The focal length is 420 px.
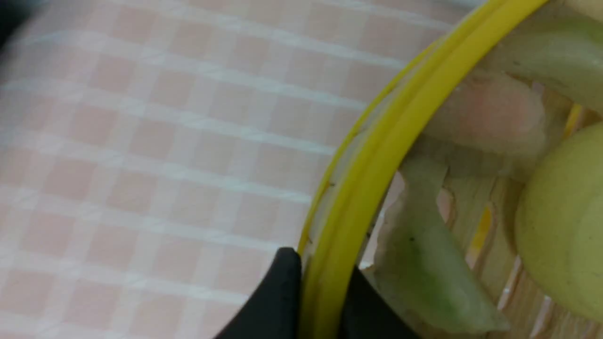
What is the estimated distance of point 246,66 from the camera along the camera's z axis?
12.74 inches

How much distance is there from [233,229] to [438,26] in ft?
0.736

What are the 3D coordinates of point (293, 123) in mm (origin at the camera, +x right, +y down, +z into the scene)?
(-8, -39, 320)

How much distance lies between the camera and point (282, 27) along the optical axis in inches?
12.99

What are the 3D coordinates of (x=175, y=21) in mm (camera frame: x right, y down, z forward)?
(-97, -117, 324)

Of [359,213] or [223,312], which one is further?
[223,312]

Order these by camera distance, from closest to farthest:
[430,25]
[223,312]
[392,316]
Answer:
[392,316] → [223,312] → [430,25]

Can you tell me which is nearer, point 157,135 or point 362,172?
point 362,172

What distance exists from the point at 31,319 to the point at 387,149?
11.87 inches

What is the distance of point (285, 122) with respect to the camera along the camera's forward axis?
0.320m

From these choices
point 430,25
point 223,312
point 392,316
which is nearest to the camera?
point 392,316

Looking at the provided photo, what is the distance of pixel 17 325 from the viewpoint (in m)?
0.285

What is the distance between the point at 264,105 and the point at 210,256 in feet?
0.387

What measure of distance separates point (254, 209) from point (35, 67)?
190 mm

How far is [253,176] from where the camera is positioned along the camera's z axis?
0.313 meters

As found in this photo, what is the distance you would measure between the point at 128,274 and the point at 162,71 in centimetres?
14.9

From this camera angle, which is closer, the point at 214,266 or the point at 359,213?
the point at 359,213

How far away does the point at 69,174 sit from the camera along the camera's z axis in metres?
0.302

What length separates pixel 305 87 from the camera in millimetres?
325

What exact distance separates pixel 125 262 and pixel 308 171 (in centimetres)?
14.4

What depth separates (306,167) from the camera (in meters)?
0.317

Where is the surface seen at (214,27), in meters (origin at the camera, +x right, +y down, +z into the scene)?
(-0.068, -0.113, 0.326)

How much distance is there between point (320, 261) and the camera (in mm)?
87
